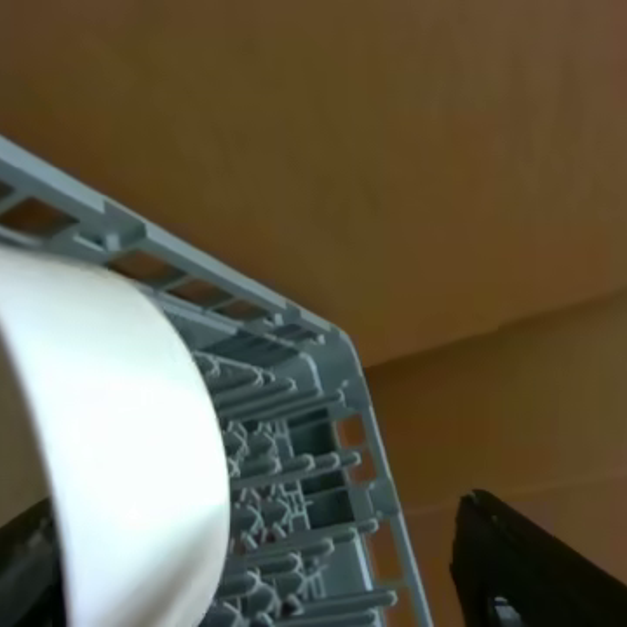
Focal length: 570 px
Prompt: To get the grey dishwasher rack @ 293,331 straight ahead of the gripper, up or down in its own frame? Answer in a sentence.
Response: For pointing at the grey dishwasher rack @ 293,331, the required vertical shift in the gripper frame is down.

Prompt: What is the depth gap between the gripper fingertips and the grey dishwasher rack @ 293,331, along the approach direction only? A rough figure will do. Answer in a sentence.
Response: To be level with the grey dishwasher rack @ 293,331, the gripper must still advance 33 cm.

